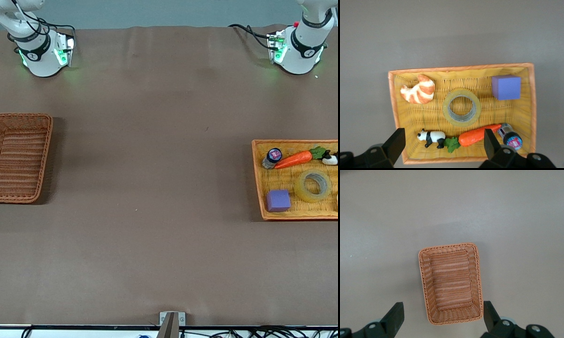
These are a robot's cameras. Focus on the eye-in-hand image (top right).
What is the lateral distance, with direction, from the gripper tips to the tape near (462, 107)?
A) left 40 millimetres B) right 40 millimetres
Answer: B
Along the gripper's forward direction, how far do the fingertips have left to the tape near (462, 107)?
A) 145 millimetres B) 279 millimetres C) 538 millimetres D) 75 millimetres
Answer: B
